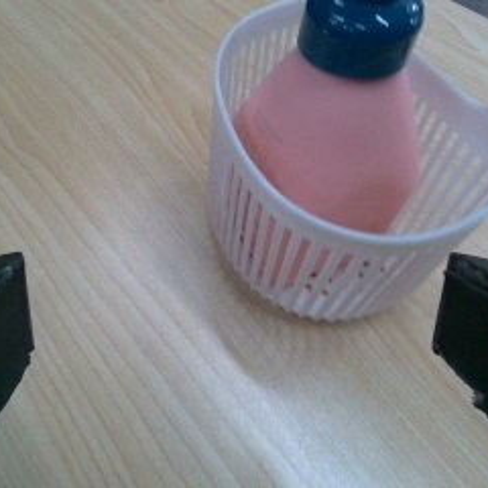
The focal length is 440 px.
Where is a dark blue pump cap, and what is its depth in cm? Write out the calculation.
Pixel: (358, 33)
Edge pixels: (299, 39), (413, 39)
Span in the image = 413 - 299 = 114 px
Actual span ≈ 3.5 cm
Distance from the camera = focal length · actual span / span in the image = 440 · 3.5 / 114 = 13.5 cm
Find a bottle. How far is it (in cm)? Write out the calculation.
Pixel: (326, 127)
Edge pixels: (239, 112), (413, 117)
Span in the image = √((413 - 239)² + (117 - 112)²) = 174 px
Actual span ≈ 6.7 cm
Distance from the camera = focal length · actual span / span in the image = 440 · 6.7 / 174 = 16.9 cm
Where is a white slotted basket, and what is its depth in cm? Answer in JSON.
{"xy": [362, 269], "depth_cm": 16.0}
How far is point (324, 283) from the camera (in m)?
0.18
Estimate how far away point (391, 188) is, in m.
0.17
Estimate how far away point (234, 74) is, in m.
0.21
